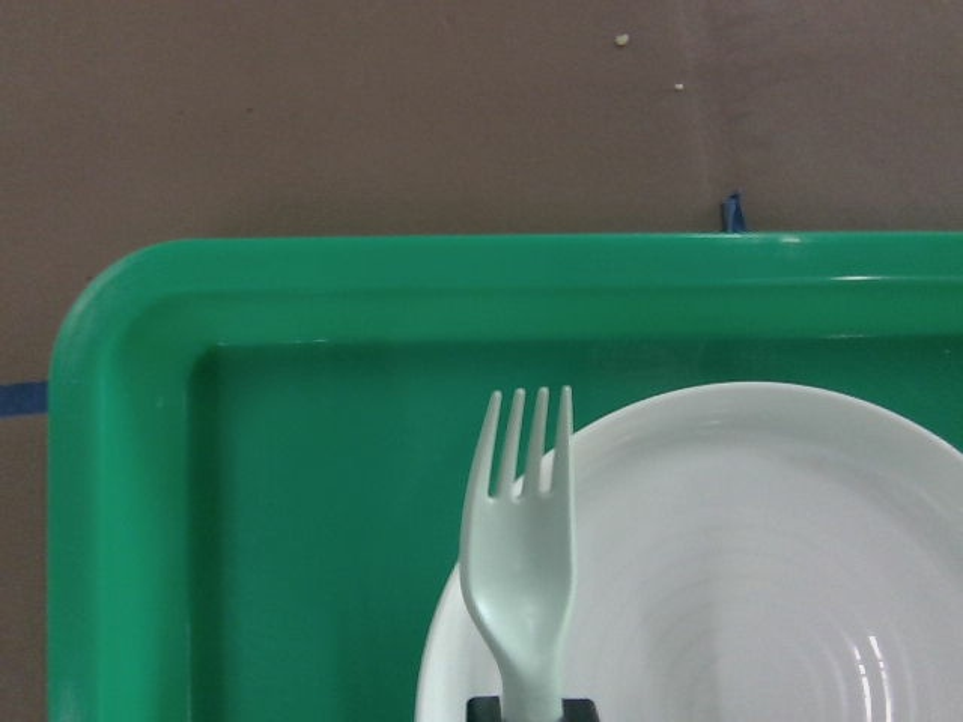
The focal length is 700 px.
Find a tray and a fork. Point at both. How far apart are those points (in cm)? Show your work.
Tray: pixel (119, 452), depth ≈ 17.5 cm
Fork: pixel (519, 540), depth ≈ 14.8 cm
Offset in the image plane ≈ 10.0 cm
Depth offset = 17.5 − 14.8 = 2.7 cm
Straight-line distance = √(offset in the image plane² + depth offset²) = √(10.0² + 2.7²) = 10.4 cm
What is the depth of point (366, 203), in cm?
21.4
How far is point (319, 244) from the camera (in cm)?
18.1
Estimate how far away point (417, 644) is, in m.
0.200
